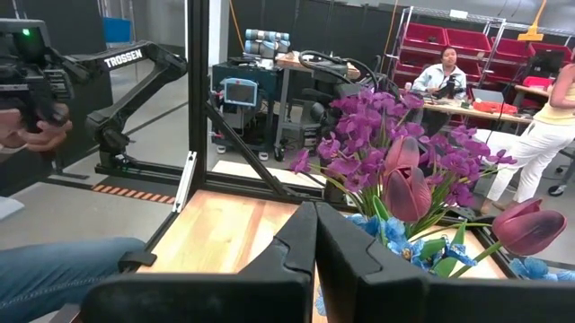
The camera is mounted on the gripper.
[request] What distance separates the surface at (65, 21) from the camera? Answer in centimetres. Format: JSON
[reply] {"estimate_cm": 215}
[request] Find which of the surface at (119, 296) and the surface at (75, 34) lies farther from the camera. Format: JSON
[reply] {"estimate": "surface at (75, 34)"}
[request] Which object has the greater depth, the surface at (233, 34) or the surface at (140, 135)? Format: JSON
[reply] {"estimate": "surface at (233, 34)"}
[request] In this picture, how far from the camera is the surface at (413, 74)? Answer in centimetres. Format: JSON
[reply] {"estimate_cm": 381}
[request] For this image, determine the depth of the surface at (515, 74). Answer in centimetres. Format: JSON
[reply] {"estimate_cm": 373}
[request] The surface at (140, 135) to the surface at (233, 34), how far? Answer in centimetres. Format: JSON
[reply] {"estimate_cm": 209}
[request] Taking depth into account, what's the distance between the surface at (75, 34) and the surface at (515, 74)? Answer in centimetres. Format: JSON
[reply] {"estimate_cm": 485}
